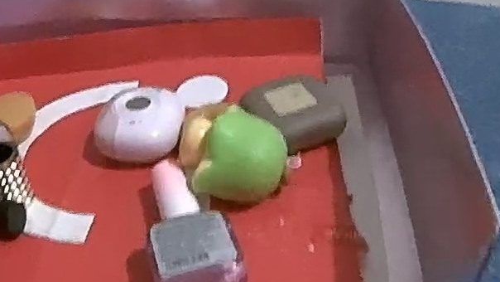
1. Determine whether the green toy at pixel x=242, y=167 is narrower than 2cm.
No.
2. What's the straight distance from the pink bottle at pixel x=191, y=245 over to the box at pixel x=416, y=189?
10.4cm.
